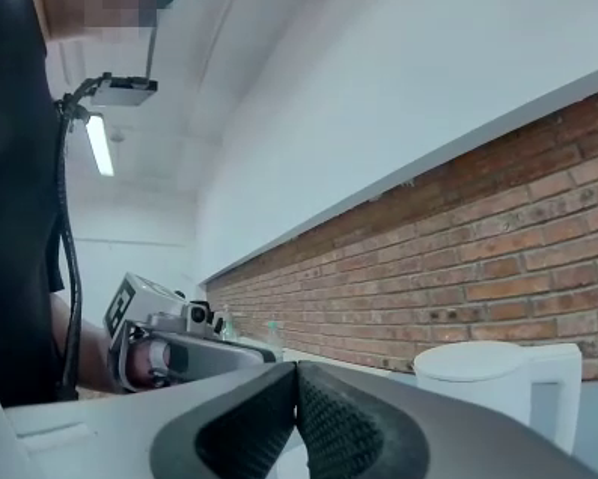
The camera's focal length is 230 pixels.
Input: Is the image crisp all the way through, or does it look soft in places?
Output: It looks rather soft and slightly hazy, especially toward the background.
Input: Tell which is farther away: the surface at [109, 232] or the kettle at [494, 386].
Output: the surface at [109, 232]
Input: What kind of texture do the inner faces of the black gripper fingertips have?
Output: A bumpy, textured grip pattern
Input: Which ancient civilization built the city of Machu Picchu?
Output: The Inca built Machu Picchu in the 15th century.
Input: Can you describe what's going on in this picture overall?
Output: A gripper's closed black fingertips fill the bottom of the view, with a white jug-like container to the right. On the left, a person in dark clothing has a hand at another device carrying a black-and-white marker and a small camera. Behind them are a band of exposed brick, white walls and a ceiling with a lit tube light.
